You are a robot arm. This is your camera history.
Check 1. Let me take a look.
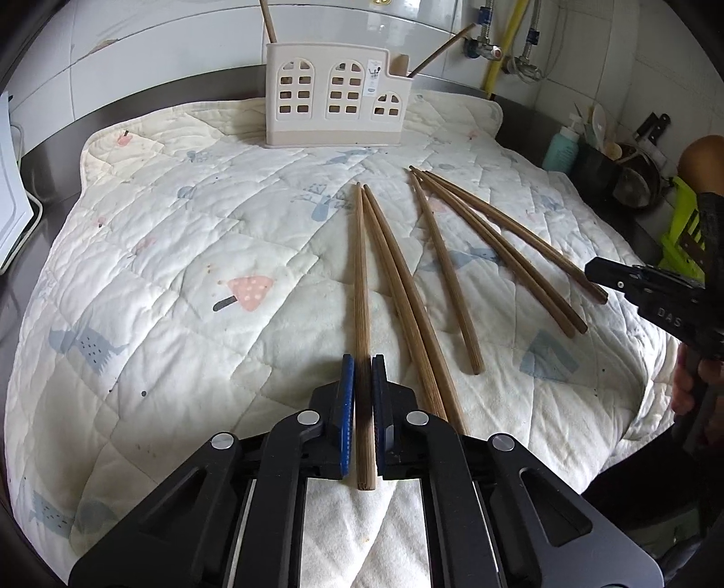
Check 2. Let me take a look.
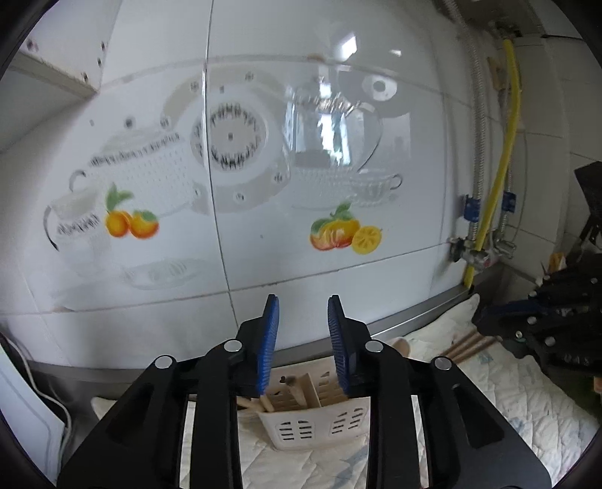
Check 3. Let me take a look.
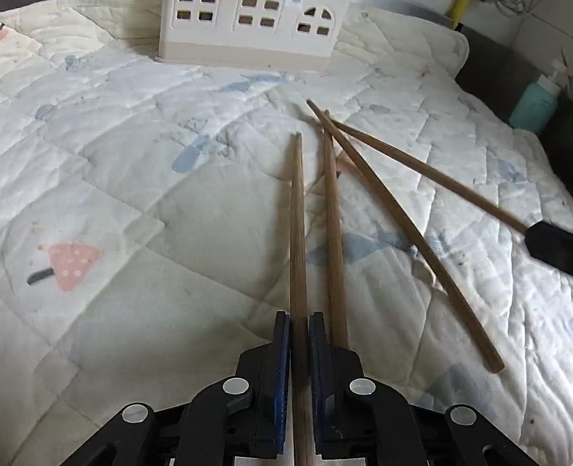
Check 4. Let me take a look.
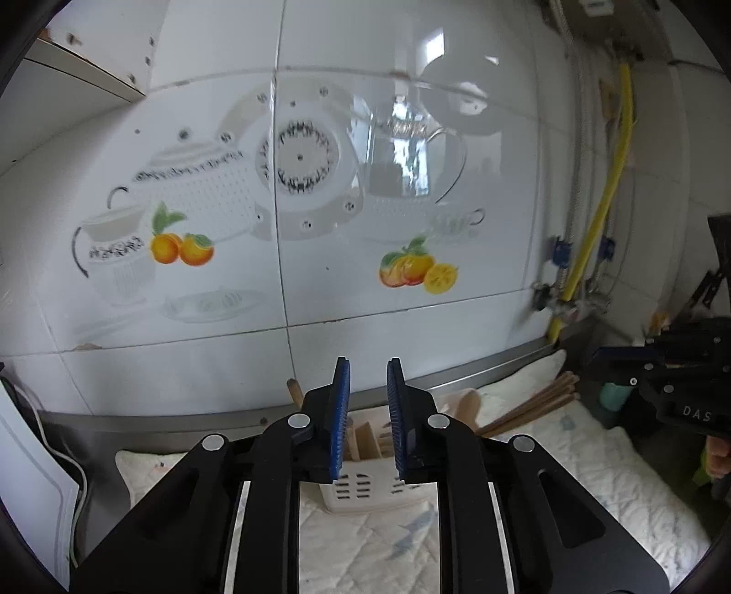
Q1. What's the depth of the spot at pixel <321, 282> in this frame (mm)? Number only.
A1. 273

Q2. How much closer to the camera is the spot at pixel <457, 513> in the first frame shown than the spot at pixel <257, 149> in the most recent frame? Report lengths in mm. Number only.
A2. 163

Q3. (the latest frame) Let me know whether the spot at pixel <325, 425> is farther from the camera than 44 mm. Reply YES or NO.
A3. YES

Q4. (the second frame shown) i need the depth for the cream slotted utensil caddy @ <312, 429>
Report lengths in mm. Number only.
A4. 203

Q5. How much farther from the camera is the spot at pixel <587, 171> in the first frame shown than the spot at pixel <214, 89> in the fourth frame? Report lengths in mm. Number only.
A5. 238

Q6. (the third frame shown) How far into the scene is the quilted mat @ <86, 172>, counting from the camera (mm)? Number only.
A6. 164

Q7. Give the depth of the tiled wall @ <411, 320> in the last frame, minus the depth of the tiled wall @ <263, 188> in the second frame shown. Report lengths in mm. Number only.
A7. 104

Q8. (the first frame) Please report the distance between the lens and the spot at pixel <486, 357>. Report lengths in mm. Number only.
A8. 141

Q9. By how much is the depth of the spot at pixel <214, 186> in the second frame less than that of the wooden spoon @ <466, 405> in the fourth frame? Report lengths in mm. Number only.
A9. 95

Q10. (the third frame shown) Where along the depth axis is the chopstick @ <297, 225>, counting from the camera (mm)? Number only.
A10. 166

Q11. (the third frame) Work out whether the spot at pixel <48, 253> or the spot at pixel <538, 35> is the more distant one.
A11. spot at pixel <538, 35>

